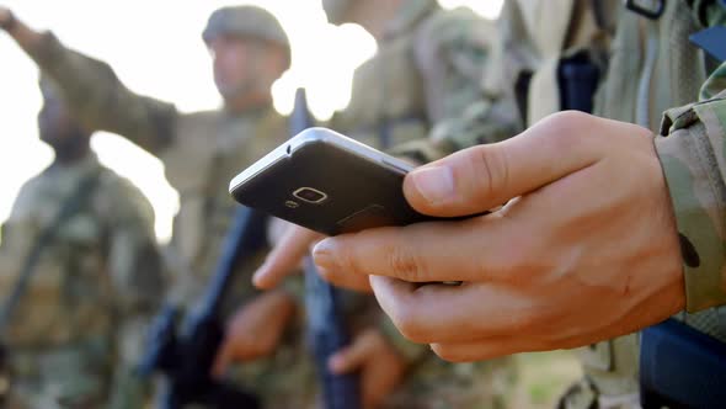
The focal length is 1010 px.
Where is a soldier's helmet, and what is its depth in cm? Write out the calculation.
Position in the image: (246, 26)
Edges: (209, 19), (287, 36)
Apparent size = sqrt((287 - 209)^2 + (36 - 19)^2) = 80 px
Real size ≈ 25.0 cm
Depth = focal length * real size / apparent size = 1010 * 25.0 / 80 = 315.6 cm
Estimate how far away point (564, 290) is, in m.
0.840
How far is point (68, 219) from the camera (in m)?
4.094
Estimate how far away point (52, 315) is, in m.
4.022
